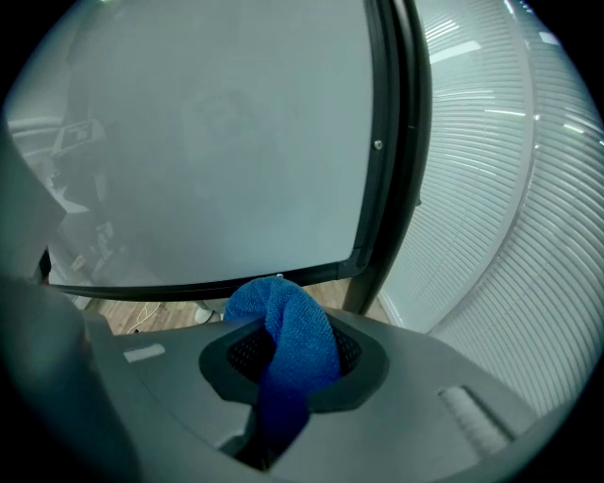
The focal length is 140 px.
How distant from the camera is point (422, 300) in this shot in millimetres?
606

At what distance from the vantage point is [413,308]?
0.665 meters

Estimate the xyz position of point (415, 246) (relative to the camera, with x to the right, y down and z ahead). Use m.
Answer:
(0.603, 0.034, 0.646)

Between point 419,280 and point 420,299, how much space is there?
0.109 m

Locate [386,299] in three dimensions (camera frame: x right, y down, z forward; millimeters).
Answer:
(611, 434, 912)

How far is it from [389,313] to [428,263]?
0.497 meters

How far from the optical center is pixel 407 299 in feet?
2.370

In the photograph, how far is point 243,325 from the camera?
72mm

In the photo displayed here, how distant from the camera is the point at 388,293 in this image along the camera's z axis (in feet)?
2.948

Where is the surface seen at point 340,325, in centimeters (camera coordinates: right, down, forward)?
(2.3, 5.2, 7.8)

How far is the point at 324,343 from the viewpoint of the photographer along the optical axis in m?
0.071

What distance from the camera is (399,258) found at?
774 millimetres

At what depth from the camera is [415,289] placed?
25.82 inches

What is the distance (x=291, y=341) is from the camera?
0.232 ft
